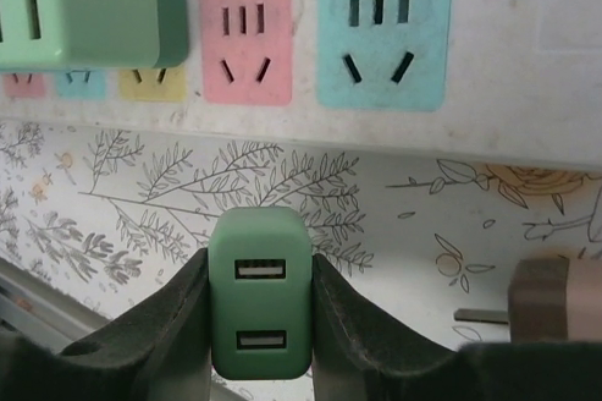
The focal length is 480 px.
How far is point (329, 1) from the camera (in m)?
0.12
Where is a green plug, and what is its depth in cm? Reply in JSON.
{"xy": [259, 327], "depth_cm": 12.0}
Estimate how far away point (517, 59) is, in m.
0.10
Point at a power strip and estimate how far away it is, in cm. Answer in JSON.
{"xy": [511, 131], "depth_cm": 10.5}
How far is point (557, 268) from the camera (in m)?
0.12
